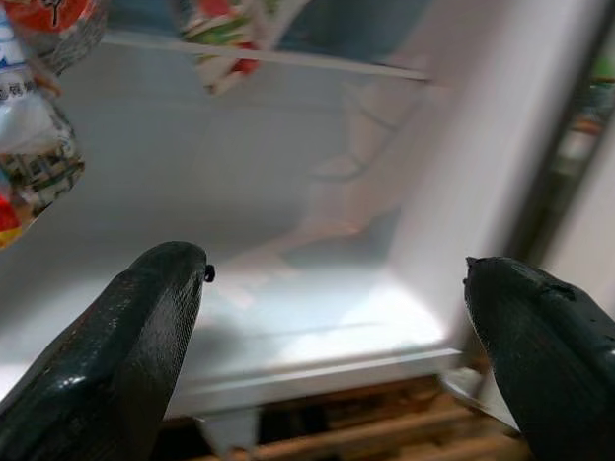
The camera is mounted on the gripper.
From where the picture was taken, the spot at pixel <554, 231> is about twenty-three centimetres away.
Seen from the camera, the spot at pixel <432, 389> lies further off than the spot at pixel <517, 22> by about ten centimetres.
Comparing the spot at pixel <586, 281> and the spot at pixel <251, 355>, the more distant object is the spot at pixel <251, 355>.
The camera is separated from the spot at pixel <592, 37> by twenty-one centimetres.
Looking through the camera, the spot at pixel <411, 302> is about thirty-four centimetres away.
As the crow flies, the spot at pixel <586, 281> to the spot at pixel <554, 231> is three centimetres.
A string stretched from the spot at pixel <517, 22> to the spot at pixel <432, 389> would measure twenty-seven centimetres.
